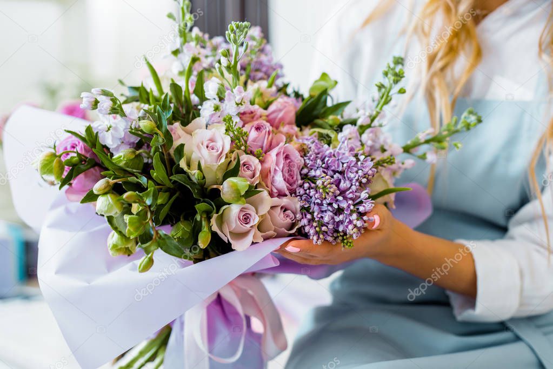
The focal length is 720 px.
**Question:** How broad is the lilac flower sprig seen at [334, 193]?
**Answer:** 8 centimetres

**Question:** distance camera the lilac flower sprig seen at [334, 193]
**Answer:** 80 centimetres

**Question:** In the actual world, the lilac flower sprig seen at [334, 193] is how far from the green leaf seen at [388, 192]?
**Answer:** 11 centimetres

